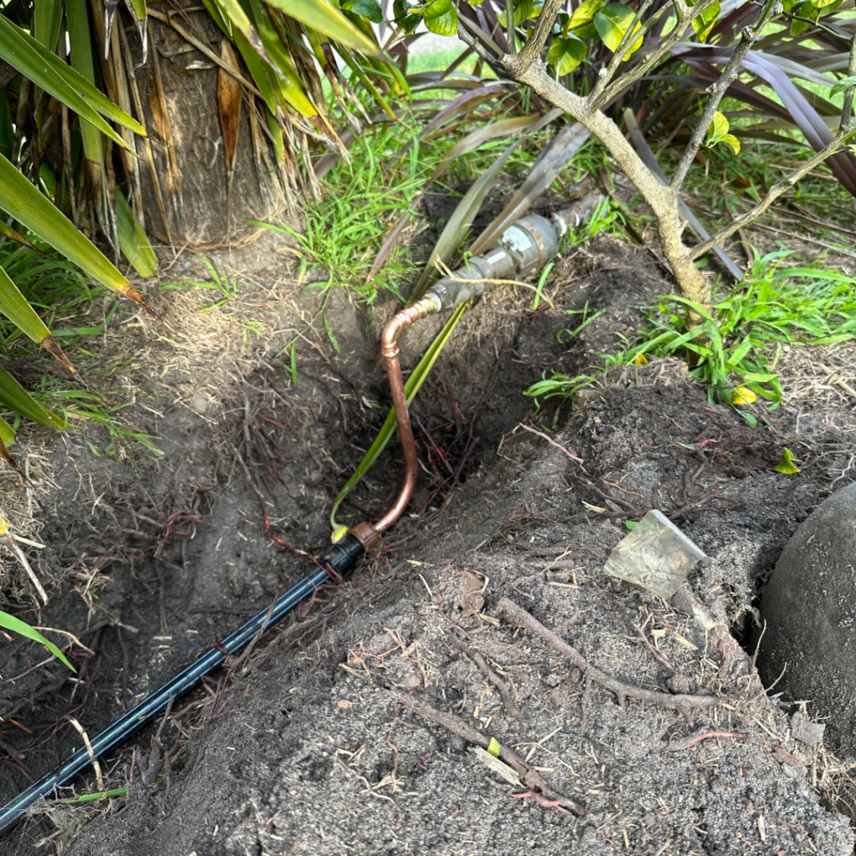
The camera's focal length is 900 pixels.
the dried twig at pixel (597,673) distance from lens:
26 inches
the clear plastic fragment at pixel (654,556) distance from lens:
27 inches
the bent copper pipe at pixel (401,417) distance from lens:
37 inches
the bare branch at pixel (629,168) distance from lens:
34 inches
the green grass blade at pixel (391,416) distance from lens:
38 inches
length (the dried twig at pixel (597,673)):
7 inches
